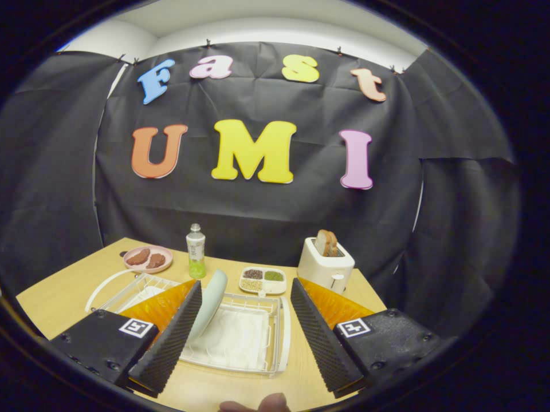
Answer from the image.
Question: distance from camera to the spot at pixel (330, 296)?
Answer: approximately 108 millimetres

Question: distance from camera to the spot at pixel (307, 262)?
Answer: approximately 566 millimetres

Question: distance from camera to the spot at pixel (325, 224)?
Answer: approximately 796 millimetres

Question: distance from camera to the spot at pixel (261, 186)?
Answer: approximately 761 millimetres

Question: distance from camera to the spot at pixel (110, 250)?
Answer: approximately 549 millimetres

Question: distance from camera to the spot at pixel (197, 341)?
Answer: approximately 257 millimetres

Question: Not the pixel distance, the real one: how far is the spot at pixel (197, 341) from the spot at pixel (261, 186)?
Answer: approximately 665 millimetres

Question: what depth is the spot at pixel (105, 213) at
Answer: approximately 665 millimetres

